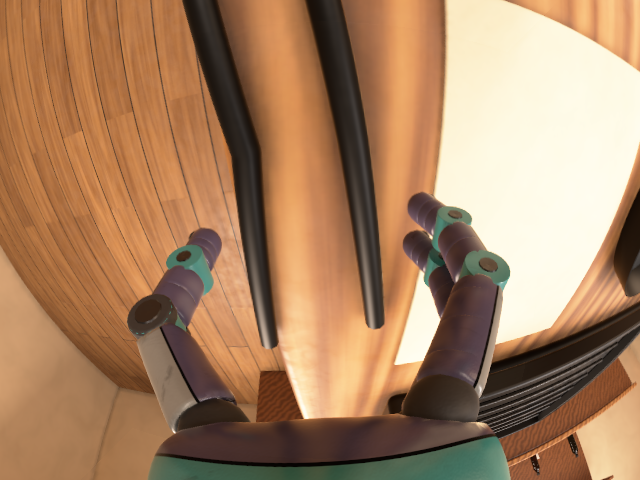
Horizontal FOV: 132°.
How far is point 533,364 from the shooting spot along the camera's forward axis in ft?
0.991

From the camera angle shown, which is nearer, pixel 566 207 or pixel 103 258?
pixel 566 207

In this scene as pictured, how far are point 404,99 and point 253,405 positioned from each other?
2.608m

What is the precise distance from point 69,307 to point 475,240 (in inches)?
90.20

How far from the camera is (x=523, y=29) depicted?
4.05 inches

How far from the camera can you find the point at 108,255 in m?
1.114

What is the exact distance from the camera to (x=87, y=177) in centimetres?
86.9

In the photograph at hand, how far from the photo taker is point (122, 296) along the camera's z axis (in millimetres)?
1288

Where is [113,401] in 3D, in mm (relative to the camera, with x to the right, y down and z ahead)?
(-2158, 1688, 1992)

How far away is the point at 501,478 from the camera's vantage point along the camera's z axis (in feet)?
0.086

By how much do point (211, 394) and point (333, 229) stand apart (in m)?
0.148

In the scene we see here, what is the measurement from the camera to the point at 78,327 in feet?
4.952

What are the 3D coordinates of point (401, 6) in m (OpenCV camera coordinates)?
(0.044, -0.125, 0.107)

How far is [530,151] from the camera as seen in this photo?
152 millimetres

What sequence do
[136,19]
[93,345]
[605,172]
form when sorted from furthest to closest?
[93,345] > [136,19] > [605,172]

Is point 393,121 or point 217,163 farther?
point 217,163

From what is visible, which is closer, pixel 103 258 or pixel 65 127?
pixel 65 127

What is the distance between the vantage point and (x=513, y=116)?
13.8cm

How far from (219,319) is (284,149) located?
4.681 ft

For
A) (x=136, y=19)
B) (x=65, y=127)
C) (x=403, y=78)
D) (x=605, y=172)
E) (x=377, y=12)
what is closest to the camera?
(x=377, y=12)

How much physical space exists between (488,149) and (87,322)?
2.318 m

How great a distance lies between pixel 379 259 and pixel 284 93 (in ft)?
0.403

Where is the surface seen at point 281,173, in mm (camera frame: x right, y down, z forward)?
(-23, -40, 165)
